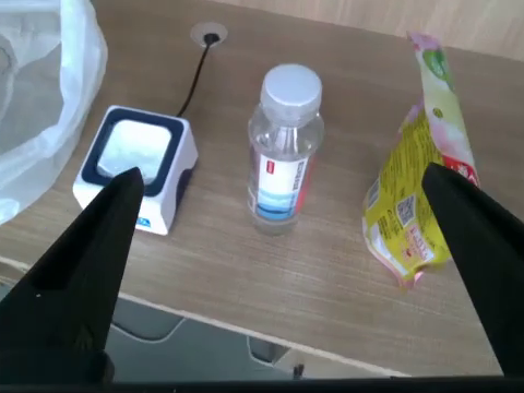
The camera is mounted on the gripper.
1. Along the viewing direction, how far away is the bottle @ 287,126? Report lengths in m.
0.23 metres
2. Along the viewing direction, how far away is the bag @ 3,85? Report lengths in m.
0.46 metres
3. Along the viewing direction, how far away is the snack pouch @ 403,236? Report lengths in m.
0.29 metres
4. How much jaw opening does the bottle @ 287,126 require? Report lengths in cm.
5 centimetres
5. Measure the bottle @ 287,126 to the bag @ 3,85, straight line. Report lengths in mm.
423 millimetres
